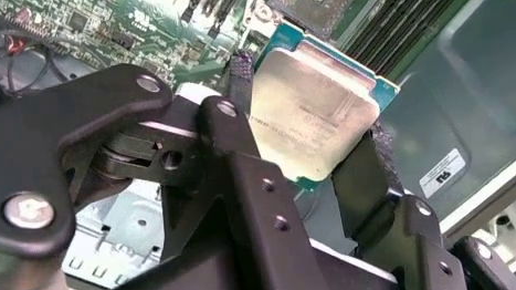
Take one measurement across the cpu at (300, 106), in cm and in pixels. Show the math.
True size ≈ 4.2 cm
Edge pixels: (252, 76), (357, 141)
Apparent size = √((357 − 252)² + (141 − 76)²) = 123 px
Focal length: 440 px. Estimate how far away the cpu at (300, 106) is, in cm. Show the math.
Distance = focal length × true size ÷ apparent size = 440 × 4.2 ÷ 123 = 15.0 cm
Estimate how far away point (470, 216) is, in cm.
21.6
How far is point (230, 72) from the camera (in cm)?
13.4
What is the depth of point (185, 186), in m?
0.109
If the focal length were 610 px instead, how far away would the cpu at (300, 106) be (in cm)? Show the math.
Distance = focal length × true size ÷ apparent size = 610 × 4.2 ÷ 123 = 20.8 cm
